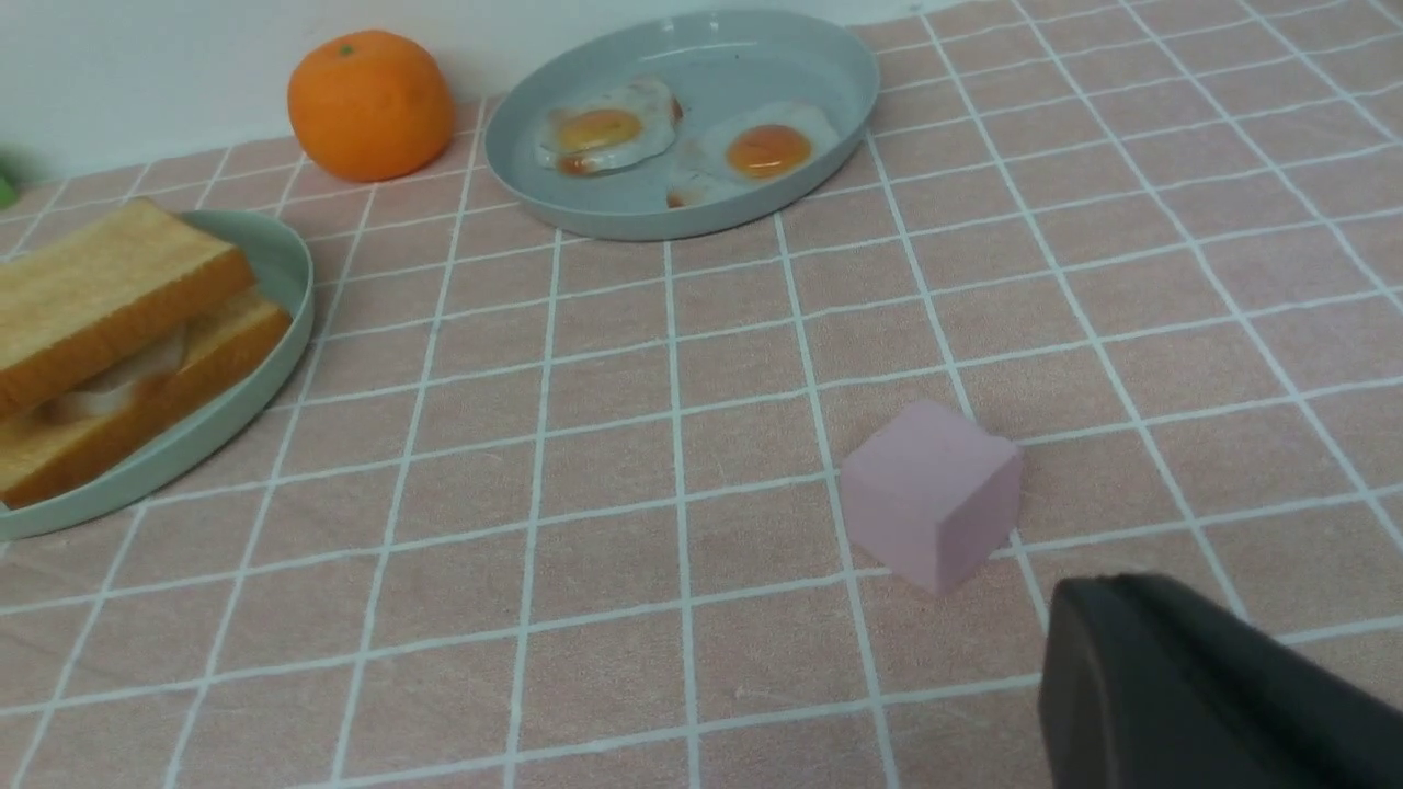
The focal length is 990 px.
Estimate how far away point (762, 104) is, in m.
0.486
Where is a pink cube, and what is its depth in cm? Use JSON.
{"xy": [933, 475], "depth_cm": 25.8}
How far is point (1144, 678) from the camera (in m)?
0.091
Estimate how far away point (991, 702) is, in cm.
24.9
